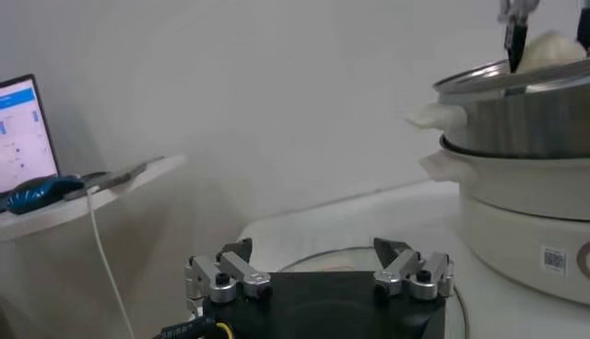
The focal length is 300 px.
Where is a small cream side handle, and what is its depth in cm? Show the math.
Position in the image: (441, 117)
Endpoints: (410, 114), (467, 119)
Size in pixels = sqrt((467 - 410)^2 + (119 - 114)^2) = 57 px
Physical size: about 6.1 cm
Distance = focal length * physical size / size in pixels = 300 * 6.1 / 57 = 32.1 cm
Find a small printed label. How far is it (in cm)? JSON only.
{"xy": [554, 257], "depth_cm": 26.8}
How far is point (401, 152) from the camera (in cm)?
66.6
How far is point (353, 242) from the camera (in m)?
0.505
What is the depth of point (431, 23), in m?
0.592
